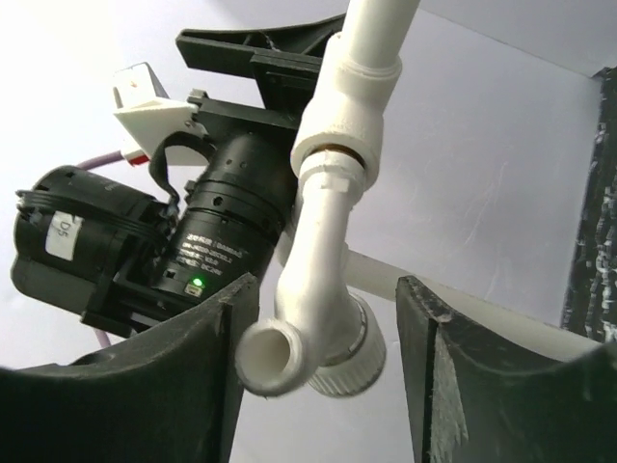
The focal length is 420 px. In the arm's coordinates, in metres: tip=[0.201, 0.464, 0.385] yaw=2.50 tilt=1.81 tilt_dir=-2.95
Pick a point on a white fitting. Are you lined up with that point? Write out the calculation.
White fitting: pixel (342, 118)
Going straight down, the gripper lands at: (342, 290)
Error right in the picture: about 0.061 m
Error up in the picture: about 0.024 m
Picture right, in the arm's axes = (cos(yaw), sin(yaw)) = (cos(2.50), sin(2.50)) = (-0.801, 0.598)
Picture up, in the arm's axes = (-sin(yaw), cos(yaw)) = (-0.598, -0.801)
Move = error right * picture right + error up * picture up = 0.061 * (-0.801, 0.598) + 0.024 * (-0.598, -0.801) = (-0.063, 0.017) m
Target = tip + move = (0.201, 0.464) + (-0.063, 0.017) = (0.138, 0.481) m
Length of the move = sqrt((-0.063)^2 + 0.017^2) = 0.065 m
Lined up (within 0.02 m)? 0.065 >= 0.02, so no
